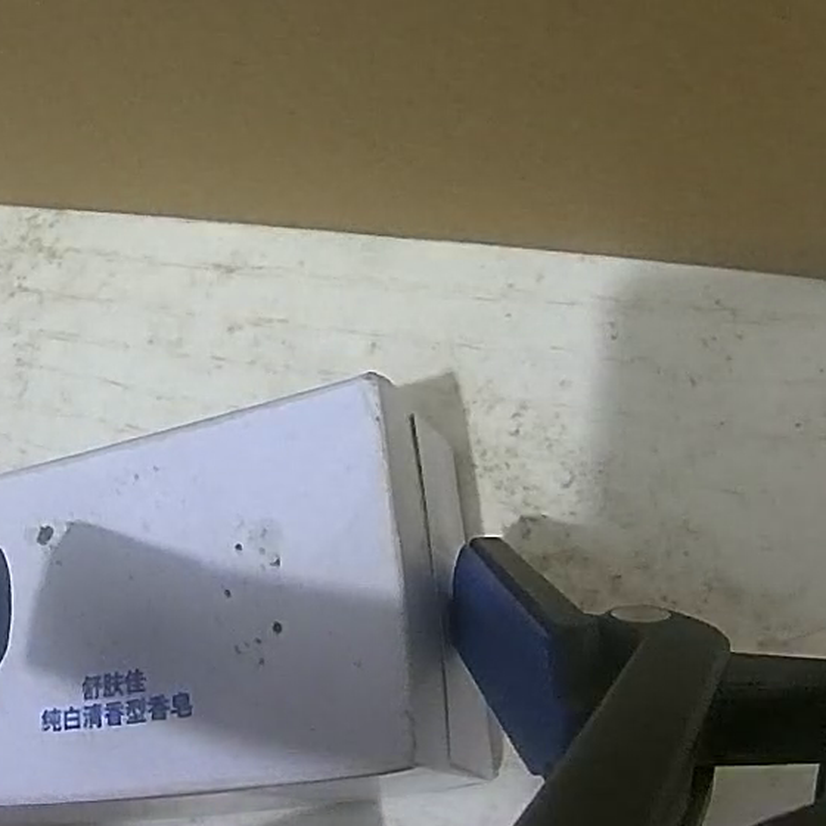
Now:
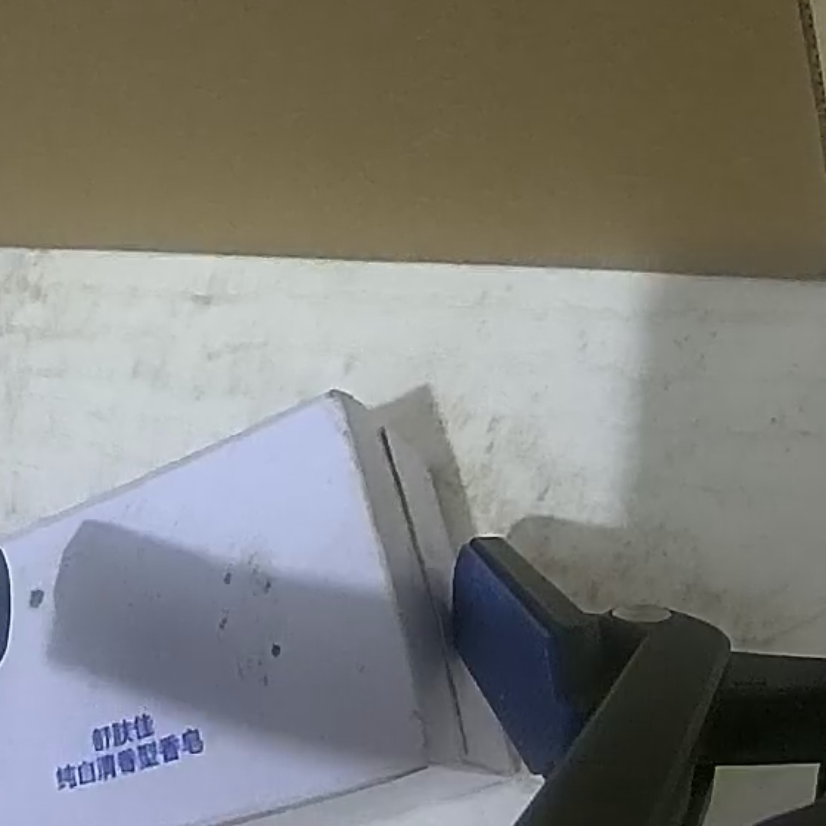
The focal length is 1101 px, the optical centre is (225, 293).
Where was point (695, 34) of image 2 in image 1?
[760, 31]
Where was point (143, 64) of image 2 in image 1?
[190, 28]
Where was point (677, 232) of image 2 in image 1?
[714, 228]
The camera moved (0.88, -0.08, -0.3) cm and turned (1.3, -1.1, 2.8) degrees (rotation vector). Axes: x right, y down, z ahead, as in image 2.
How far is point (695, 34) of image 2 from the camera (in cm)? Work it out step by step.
Same point in image 1: (760, 31)
Lens distortion: too large to triangulate
Depth by eye ≈ 12.3 cm
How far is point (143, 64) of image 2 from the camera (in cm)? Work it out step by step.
Same point in image 1: (190, 28)
Lens distortion: small
Without the rotation = (190, 28) rotated by (-1.3, 1.1, -2.8) degrees = (199, 56)
Disparity in x = 199 - 143 = 56 px
Pixels from centre = 199 - 225 = -26 px
Depth = (focal length · move right - pixels from centre · move ahead) / disparity = (1101 · 0.88 - (-26) · (-0.3)) / 56 = (968.88 - 7.8) / 56 = 961.08 / 56 = 17.2 cm
